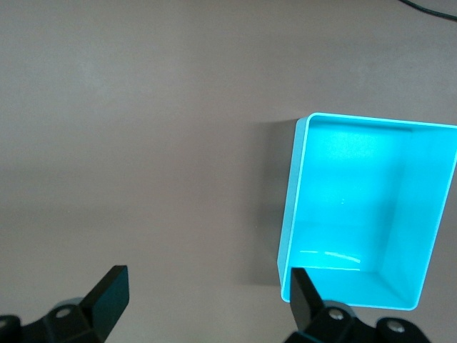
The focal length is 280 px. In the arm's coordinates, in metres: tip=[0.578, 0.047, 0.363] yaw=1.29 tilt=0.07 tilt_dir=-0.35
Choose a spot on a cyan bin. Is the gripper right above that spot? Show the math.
Cyan bin: at (289, 215)
Going straight down, the gripper lands at: (223, 167)
Offset right in the picture ≈ 0.113 m
Offset up in the picture ≈ -0.070 m
Picture right, in the arm's axes = (cos(yaw), sin(yaw)) = (cos(1.29), sin(1.29)) = (0.277, 0.961)
Picture up, in the arm's axes = (-sin(yaw), cos(yaw)) = (-0.961, 0.277)
Move = offset right · picture right + offset up · picture up = 0.113 · (0.277, 0.961) + (-0.070) · (-0.961, 0.277) = (0.099, 0.089) m
New position = tip + move = (0.578, 0.047) + (0.099, 0.089) = (0.677, 0.136) m
Distance to move = √(0.099² + 0.089²) = 0.133 m
Lined up (within 0.02 m)? 0.133 ≥ 0.02, so no
